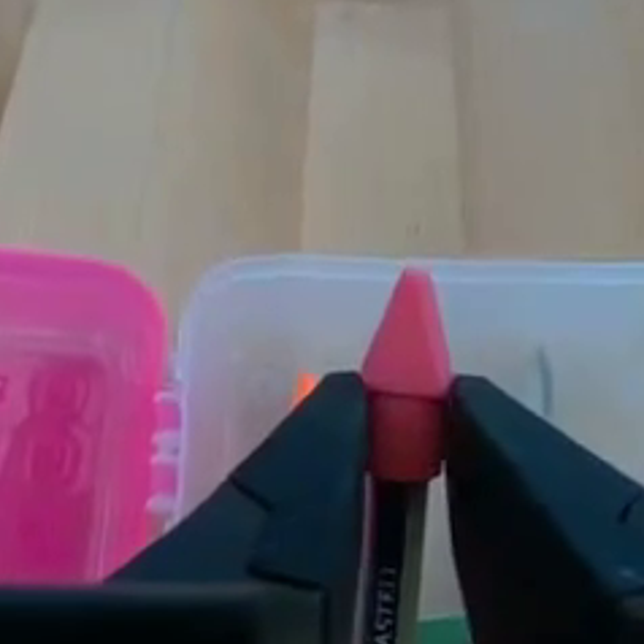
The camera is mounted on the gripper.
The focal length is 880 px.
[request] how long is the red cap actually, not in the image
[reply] roughly 2.6 cm
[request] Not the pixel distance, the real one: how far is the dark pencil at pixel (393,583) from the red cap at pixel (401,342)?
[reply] roughly 2.7 cm
